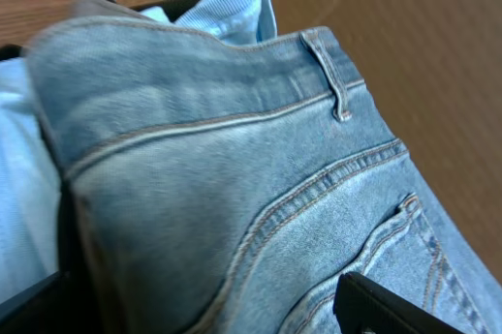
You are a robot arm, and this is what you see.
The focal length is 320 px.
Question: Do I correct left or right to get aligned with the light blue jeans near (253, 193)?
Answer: right

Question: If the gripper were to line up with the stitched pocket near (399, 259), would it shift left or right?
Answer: right

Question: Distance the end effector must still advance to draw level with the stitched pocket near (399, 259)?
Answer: around 0.053 m

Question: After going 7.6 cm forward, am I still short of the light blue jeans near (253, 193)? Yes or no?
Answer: no

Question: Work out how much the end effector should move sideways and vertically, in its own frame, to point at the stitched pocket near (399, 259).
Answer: right 0.097 m, down 0.033 m

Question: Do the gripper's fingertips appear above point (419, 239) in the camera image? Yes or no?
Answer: no

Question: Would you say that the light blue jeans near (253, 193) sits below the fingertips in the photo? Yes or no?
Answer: no

